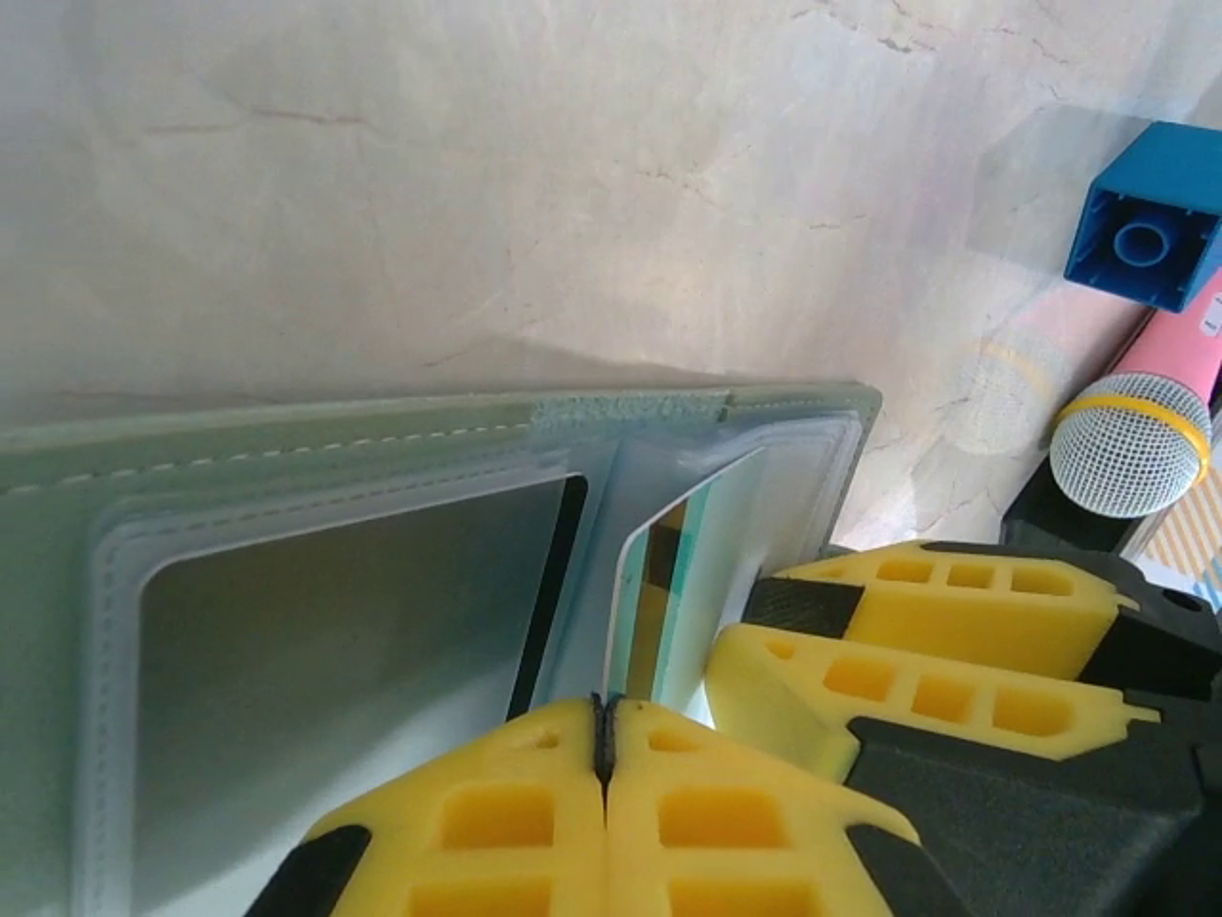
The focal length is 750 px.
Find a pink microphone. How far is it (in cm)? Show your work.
Location: (1131, 440)
Edge pixels: (1121, 361), (1209, 446)
Size in pixels = sqrt((1209 - 1121)^2 + (446 - 361)^2) = 122 px
Actual size: about 4.7 cm
Depth = focal length * actual size / size in pixels = 750 * 4.7 / 122 = 28.9 cm
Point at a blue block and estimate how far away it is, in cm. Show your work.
Location: (1148, 243)
Edge pixels: (1134, 298), (1185, 126)
Size in pixels = sqrt((1185 - 1134)^2 + (298 - 126)^2) = 179 px
Actual size: about 4.8 cm
Depth = focal length * actual size / size in pixels = 750 * 4.8 / 179 = 20.1 cm
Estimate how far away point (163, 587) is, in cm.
6.9
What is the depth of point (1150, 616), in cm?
12.4
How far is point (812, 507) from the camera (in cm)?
16.4
